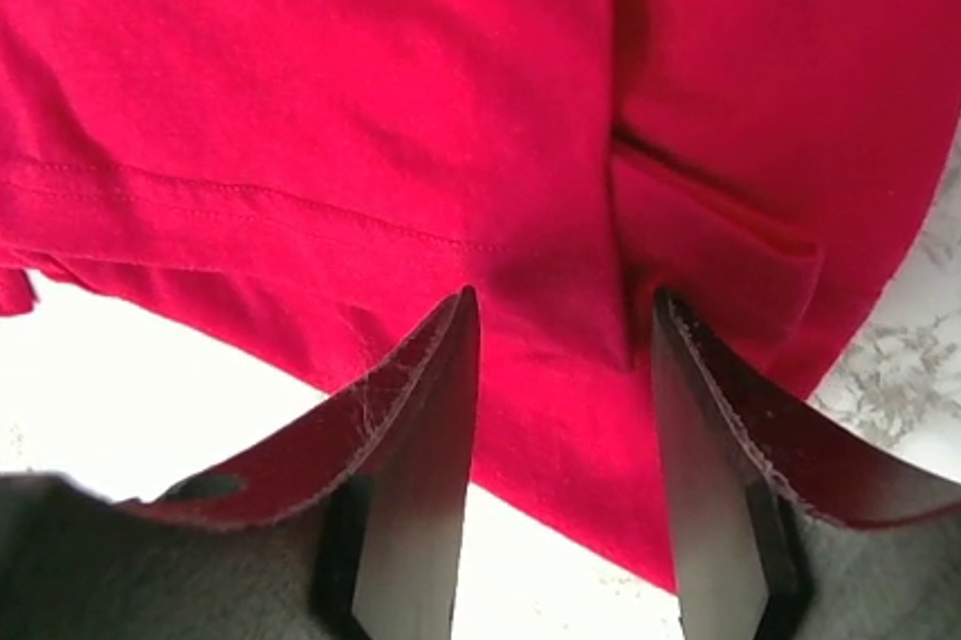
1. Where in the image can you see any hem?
(x=535, y=281)
